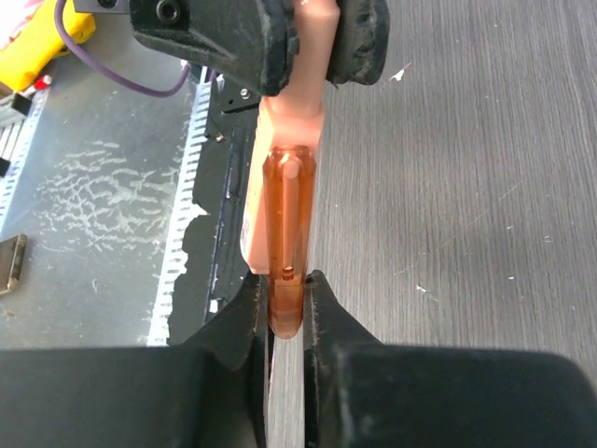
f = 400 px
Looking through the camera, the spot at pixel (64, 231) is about 50.0 cm away.
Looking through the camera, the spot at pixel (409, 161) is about 32.2 cm away.
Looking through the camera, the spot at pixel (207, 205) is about 40.1 cm away.
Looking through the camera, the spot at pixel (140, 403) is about 3.3 cm away.
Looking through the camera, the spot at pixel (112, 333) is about 40.2 cm away.
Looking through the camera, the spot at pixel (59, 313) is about 45.0 cm away.
